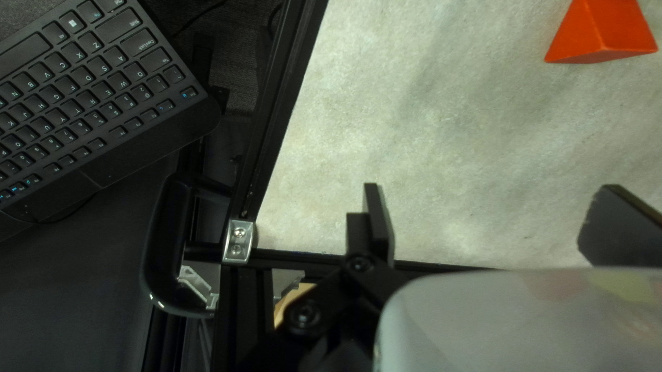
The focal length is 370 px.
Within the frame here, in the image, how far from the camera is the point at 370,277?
0.332 feet

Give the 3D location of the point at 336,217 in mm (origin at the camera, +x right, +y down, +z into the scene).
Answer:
(4, 25, 301)

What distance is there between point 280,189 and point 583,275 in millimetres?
212

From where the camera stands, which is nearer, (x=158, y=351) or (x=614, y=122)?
(x=614, y=122)

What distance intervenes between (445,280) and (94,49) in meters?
0.376

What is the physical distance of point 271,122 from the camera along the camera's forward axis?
0.235 m

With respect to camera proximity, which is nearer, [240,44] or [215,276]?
[215,276]

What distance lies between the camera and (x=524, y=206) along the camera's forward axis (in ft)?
1.116

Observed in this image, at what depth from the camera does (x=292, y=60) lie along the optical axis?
0.693 ft

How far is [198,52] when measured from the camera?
99.1 centimetres

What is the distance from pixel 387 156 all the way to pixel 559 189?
0.590 feet

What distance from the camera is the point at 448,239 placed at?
1.153 ft

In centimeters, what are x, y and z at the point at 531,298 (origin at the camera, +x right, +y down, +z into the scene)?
(4.1, 2.3, 7.5)

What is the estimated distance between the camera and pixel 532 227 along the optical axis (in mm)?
366

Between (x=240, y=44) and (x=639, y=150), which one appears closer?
(x=639, y=150)

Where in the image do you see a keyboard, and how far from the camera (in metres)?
[90, 89], 0.354 metres

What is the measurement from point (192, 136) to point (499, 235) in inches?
13.53

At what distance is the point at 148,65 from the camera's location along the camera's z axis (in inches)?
13.72
